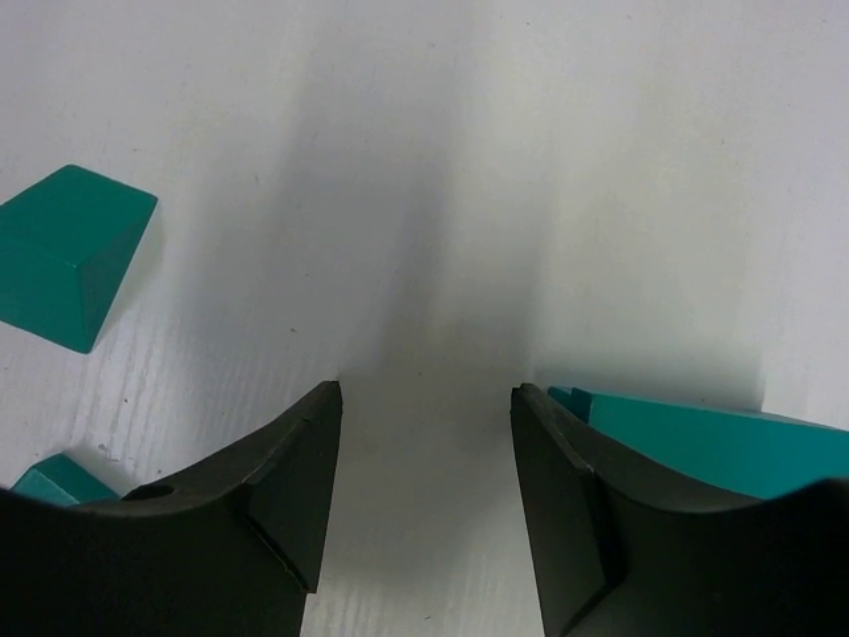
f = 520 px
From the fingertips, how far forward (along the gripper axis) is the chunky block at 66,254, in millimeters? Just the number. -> 13
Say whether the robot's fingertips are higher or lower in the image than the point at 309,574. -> higher
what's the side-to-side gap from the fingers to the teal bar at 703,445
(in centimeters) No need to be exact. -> 7 right
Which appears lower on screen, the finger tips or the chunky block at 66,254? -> the finger tips
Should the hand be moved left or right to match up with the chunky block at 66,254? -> left
